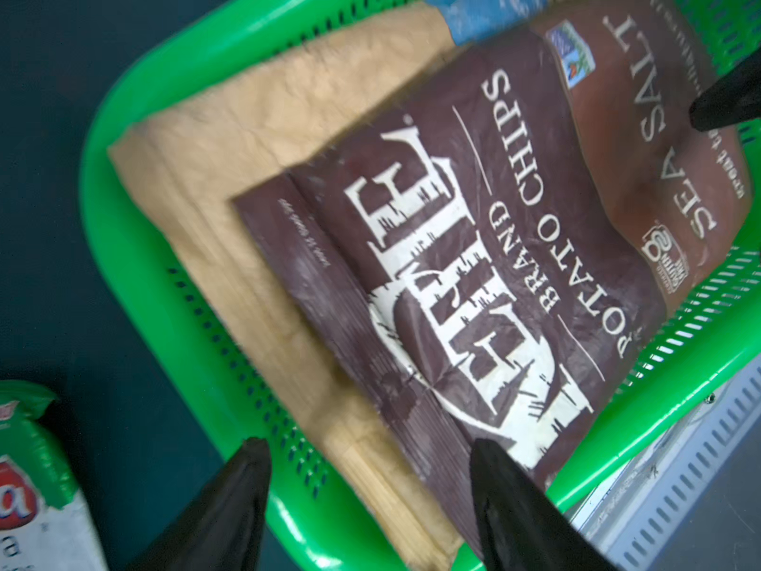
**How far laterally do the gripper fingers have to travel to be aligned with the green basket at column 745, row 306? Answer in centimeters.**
20.5 centimeters to the right, approximately.

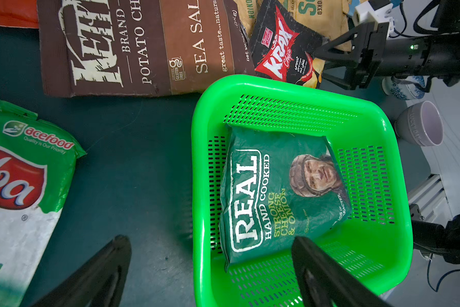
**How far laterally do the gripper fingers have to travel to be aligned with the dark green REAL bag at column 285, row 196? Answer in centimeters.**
12.1 centimeters to the right, approximately.

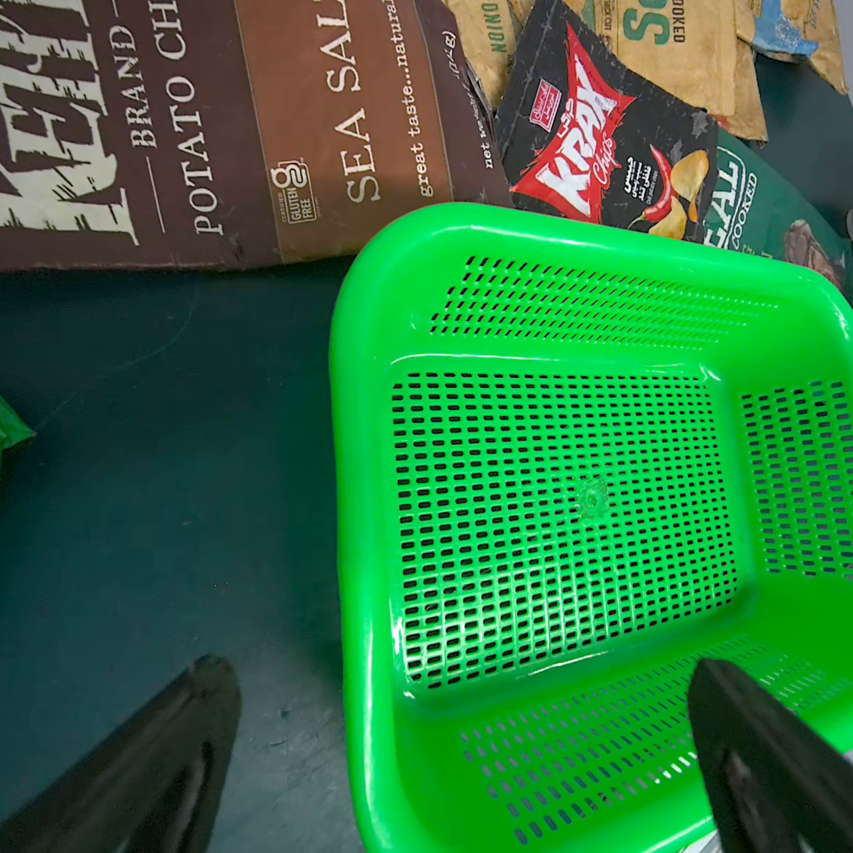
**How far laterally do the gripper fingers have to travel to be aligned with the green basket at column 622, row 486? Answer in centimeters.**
11.0 centimeters to the right, approximately.

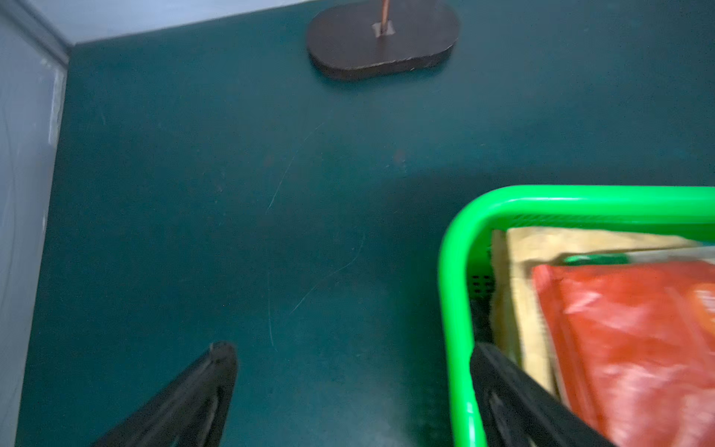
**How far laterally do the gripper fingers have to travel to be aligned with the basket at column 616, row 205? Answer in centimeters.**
19.3 centimeters to the right, approximately.

